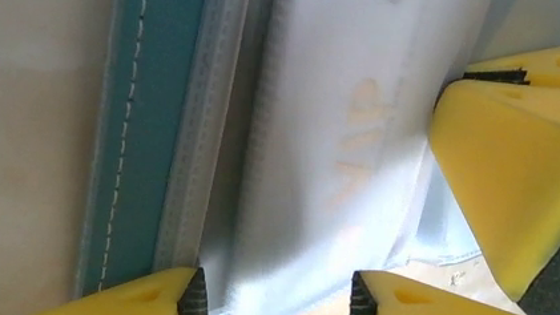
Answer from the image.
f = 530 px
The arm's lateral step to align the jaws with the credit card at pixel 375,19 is 1.6 cm to the right.
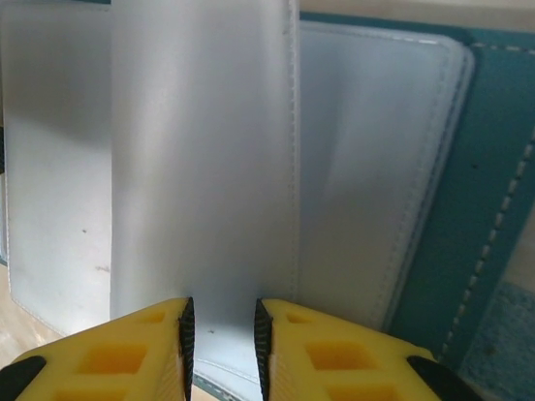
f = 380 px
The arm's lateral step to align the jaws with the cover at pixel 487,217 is 4.6 cm to the right.
